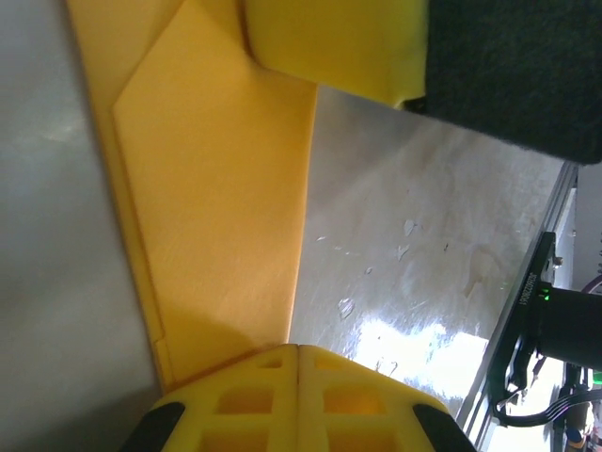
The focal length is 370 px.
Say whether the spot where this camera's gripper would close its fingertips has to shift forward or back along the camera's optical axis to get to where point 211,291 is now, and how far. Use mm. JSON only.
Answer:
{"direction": "back", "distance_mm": 17}

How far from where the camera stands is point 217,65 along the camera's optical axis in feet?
0.236

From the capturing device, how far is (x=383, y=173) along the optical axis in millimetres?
127

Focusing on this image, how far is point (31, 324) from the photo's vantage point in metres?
0.055

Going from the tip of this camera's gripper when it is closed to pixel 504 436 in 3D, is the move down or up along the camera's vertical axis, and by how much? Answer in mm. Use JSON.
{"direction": "down", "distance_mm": 151}

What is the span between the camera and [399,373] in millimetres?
153

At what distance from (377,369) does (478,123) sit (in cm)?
10.6

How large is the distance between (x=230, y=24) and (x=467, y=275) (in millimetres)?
186

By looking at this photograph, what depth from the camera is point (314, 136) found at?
0.325 ft

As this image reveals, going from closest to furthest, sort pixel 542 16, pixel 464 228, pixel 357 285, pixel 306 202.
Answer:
pixel 542 16, pixel 306 202, pixel 357 285, pixel 464 228

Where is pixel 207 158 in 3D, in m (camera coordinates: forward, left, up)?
(0.073, 0.017, 0.014)

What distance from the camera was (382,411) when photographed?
0.211 feet

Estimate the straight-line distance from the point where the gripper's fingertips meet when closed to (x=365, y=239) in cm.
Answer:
4.8

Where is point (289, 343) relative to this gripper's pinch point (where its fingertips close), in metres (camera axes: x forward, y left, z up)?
(0.006, 0.002, 0.004)

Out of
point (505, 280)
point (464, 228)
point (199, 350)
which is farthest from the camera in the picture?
point (505, 280)

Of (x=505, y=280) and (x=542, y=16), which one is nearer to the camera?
(x=542, y=16)

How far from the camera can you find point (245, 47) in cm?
7.6

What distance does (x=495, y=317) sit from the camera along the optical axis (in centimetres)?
26.5

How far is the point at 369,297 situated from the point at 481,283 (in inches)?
5.34

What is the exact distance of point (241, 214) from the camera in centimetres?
8.0

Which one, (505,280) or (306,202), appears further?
(505,280)

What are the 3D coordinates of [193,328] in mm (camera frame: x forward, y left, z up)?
(75, 21, -20)

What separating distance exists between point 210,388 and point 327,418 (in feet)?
0.077

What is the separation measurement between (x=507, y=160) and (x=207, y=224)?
0.239 m

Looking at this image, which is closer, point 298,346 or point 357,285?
point 298,346

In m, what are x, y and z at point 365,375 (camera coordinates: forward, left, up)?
(0.074, -0.014, -0.029)

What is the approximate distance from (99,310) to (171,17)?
0.171 feet
